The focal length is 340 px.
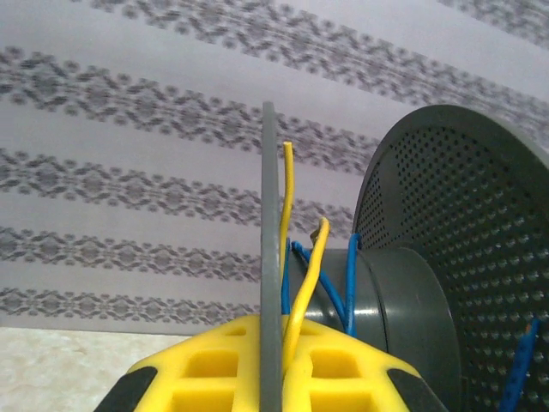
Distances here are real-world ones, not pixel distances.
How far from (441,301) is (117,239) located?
541 mm

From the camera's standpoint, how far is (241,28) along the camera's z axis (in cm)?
42.5

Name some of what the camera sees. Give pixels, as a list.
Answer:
- yellow cable (288, 197)

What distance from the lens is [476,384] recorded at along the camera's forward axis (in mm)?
103

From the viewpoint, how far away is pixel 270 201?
0.079 m

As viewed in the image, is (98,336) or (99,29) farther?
(98,336)

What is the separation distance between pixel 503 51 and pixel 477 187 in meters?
0.546

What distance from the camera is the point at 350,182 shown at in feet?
1.929

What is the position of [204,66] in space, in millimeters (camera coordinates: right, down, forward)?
(-84, -187, 441)

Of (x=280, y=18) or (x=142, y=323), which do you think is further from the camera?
(x=142, y=323)

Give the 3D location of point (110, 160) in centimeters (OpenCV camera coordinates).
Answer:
(-22.9, -7.0, 48.6)

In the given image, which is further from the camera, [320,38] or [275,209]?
[320,38]

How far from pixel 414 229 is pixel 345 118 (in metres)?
0.404

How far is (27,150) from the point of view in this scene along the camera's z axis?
45.5 centimetres

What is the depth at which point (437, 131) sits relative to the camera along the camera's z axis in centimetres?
12.5

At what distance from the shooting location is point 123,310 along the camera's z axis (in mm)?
652

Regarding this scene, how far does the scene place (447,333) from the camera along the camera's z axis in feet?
0.378
